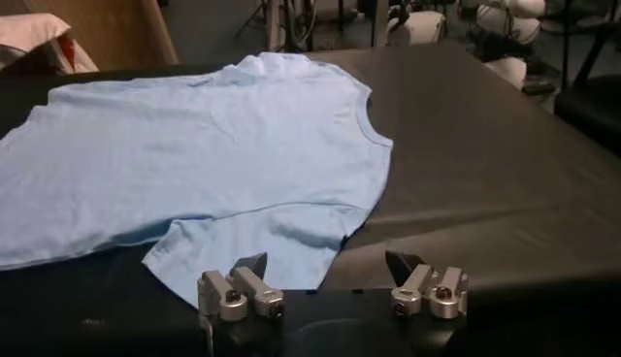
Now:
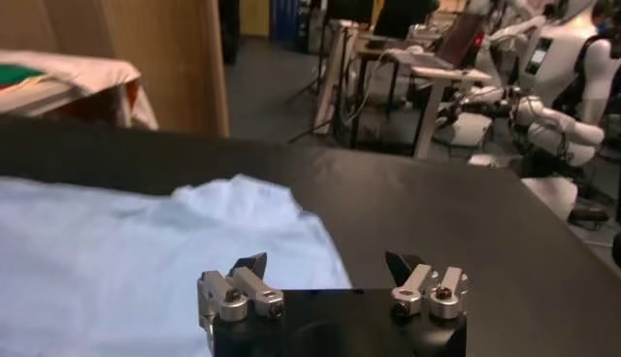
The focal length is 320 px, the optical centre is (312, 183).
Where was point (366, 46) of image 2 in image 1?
out of view
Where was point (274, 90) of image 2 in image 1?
[217, 27]
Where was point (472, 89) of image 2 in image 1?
out of view
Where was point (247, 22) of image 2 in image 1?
out of view
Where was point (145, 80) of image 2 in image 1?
[76, 33]
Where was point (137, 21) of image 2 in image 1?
out of view
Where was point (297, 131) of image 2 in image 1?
hidden
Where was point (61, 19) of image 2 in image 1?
out of view
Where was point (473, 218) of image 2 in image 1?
[423, 85]
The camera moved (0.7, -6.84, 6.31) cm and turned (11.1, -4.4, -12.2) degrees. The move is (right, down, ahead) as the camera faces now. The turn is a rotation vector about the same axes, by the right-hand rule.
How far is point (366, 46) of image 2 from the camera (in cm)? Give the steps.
In image 1: out of view, so can't triangulate
Depth ≈ 223.9 cm
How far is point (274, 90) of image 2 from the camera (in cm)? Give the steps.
In image 1: (217, 27)
Lens distortion: small
Corrected for the turn = (217, 27) rotated by (-11.1, 4.4, 12.2) degrees = (275, 87)
Disparity in y = 87 − 90 = -3 px, too small to triangulate
Depth ≈ 381.1 cm
